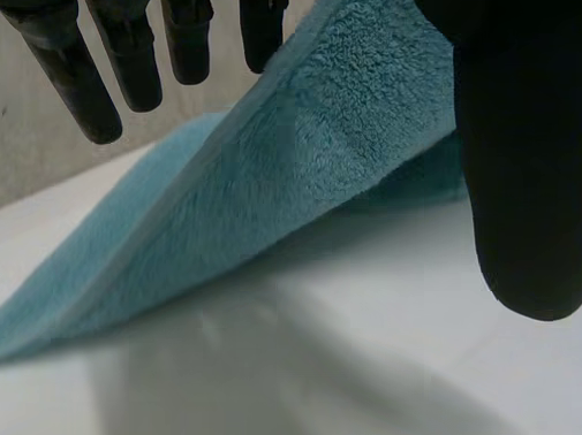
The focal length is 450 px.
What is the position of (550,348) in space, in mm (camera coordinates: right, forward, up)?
(122, 213, -62)

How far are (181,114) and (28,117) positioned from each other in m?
0.19

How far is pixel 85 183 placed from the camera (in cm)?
53.3

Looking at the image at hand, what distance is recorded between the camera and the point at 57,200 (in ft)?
1.65

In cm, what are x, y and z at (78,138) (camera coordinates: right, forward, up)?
(-26.8, 56.7, 10.0)

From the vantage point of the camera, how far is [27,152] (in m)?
0.54

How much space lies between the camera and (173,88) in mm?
609

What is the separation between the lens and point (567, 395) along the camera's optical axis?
0.628ft

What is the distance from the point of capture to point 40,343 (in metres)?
0.26

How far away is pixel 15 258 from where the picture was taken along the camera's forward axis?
38.7 centimetres

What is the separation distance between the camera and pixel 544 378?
20.0 centimetres

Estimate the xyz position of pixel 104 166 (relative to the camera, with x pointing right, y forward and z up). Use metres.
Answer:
(-0.240, 0.578, 0.066)

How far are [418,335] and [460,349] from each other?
0.067ft

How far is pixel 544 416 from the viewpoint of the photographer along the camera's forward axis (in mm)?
185
